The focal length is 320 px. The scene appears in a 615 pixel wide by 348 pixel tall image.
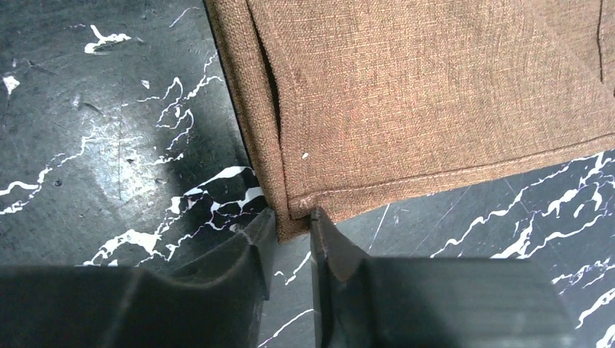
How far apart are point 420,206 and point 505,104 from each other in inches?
2.89

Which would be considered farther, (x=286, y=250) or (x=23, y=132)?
(x=286, y=250)

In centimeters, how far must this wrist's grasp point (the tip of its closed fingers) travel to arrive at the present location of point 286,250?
2.3

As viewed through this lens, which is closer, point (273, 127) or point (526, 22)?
point (273, 127)

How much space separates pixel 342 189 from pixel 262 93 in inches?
2.37

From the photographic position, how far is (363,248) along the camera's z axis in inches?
6.97

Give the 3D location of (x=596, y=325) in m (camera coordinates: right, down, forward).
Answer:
(0.261, 0.135, 0.282)

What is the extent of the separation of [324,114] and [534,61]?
12.5cm

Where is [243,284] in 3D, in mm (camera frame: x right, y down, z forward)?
(-16, 26, 77)

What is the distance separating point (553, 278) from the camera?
0.802 ft

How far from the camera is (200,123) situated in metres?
0.133

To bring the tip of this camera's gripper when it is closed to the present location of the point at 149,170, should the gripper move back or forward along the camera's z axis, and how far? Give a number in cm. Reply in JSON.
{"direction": "back", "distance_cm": 1.8}

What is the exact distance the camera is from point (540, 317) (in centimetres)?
3.0

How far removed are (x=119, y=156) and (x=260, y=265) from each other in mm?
75

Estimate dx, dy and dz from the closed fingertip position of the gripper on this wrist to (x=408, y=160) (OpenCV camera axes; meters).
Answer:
(0.060, -0.026, 0.015)

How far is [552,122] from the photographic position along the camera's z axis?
0.184m

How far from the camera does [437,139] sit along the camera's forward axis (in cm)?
16.7

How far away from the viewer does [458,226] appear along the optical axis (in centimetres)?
19.7

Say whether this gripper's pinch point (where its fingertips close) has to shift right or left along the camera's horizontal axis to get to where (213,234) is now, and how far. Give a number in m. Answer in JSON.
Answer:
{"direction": "left", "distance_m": 0.036}

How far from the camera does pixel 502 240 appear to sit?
0.703 feet

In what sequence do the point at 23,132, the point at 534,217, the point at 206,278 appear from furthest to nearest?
the point at 534,217 > the point at 23,132 > the point at 206,278

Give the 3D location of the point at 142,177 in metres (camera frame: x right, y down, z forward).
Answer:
(-0.069, 0.000, 0.131)

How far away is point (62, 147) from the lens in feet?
0.390

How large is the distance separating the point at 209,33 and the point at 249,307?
0.105m

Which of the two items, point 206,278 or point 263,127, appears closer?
point 206,278

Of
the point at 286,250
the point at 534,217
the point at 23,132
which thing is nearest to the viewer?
the point at 23,132
